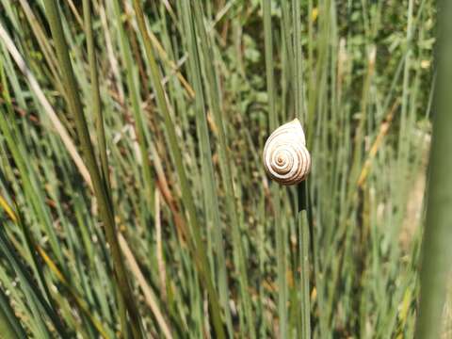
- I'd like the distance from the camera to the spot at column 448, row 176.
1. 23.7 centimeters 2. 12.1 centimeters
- 2
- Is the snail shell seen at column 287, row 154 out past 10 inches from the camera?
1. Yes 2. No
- 2
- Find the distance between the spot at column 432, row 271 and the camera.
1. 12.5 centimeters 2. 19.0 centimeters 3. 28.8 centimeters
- 1
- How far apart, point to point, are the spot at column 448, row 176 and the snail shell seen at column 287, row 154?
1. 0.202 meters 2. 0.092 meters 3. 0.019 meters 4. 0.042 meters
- 2
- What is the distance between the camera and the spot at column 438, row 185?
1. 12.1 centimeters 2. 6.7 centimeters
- 1
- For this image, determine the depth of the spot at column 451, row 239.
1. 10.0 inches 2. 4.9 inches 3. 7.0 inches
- 2
